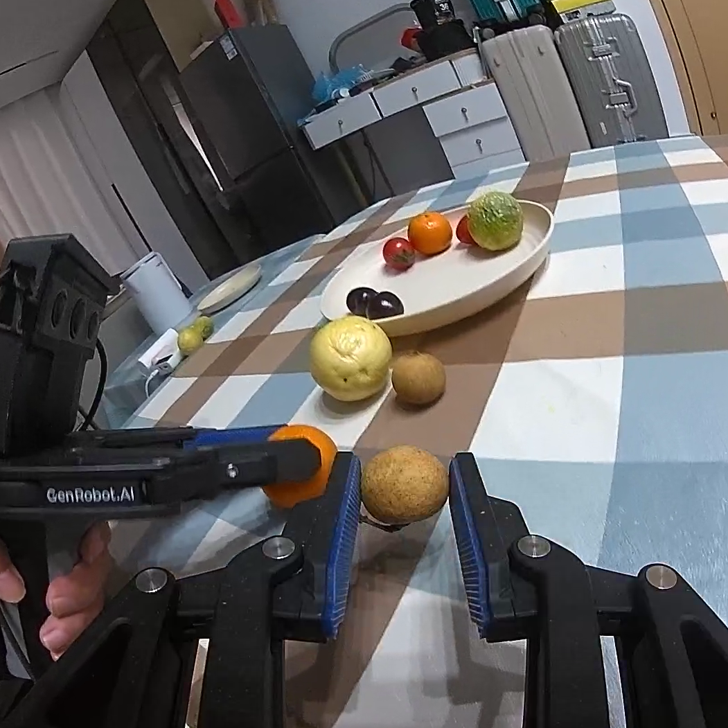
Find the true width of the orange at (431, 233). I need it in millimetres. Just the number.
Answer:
40
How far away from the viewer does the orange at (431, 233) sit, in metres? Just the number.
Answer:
0.377
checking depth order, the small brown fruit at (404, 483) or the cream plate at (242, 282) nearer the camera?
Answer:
small brown fruit
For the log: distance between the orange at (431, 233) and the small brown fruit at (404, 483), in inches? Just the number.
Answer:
11.9
